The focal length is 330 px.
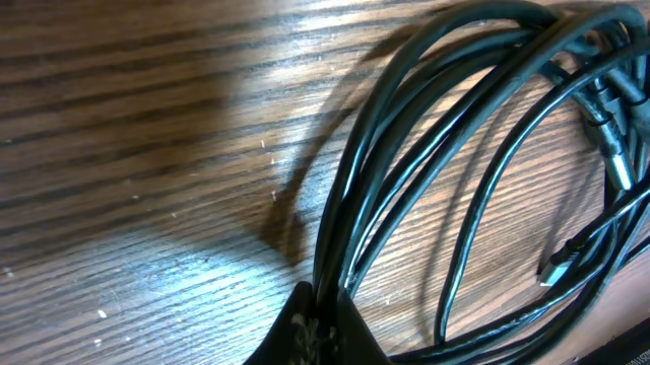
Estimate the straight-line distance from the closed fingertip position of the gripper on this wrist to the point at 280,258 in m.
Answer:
0.02

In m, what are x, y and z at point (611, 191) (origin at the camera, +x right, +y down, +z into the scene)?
(0.129, 0.003, 0.148)

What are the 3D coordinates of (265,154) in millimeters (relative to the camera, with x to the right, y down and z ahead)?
(-15, -7, 80)

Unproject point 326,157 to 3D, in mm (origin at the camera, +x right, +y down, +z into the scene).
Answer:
(0, -7, 88)

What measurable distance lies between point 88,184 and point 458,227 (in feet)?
0.39

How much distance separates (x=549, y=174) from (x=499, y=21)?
7.6cm

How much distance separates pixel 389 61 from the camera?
81 mm

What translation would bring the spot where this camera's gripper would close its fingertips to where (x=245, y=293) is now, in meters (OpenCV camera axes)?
(-0.024, 0.000, 0.005)

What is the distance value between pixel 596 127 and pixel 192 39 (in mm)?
138

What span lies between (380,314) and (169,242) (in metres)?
0.09

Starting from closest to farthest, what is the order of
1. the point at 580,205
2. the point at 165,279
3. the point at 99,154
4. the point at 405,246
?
1. the point at 99,154
2. the point at 165,279
3. the point at 405,246
4. the point at 580,205

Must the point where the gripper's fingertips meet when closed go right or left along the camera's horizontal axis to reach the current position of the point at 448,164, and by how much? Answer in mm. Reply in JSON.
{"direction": "right", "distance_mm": 41}

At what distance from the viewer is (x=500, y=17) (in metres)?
0.08

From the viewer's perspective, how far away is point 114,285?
0.08 metres

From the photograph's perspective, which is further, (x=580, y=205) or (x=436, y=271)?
(x=580, y=205)

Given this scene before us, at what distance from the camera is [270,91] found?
0.07m

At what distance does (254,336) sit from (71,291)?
5.7 centimetres

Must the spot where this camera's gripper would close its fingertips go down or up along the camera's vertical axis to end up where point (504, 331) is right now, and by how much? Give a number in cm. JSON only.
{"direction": "down", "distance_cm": 3.6}

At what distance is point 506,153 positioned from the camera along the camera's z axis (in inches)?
4.23

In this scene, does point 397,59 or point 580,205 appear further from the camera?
point 580,205

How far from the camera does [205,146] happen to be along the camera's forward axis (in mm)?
74

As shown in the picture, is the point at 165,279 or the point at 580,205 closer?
the point at 165,279

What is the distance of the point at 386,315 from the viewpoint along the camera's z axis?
13.9 centimetres

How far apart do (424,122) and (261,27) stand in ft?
0.17

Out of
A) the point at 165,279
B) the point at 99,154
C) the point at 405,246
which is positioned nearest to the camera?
the point at 99,154

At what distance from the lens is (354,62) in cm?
7.7

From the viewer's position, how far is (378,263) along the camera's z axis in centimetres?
11.8
